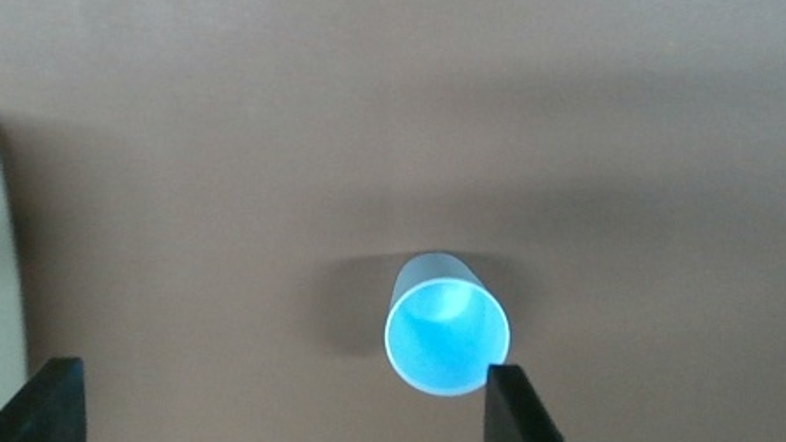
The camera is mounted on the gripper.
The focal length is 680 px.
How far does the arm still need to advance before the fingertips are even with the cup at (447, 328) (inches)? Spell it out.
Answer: thirteen inches
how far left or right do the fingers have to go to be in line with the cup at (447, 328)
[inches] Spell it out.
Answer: right: four inches
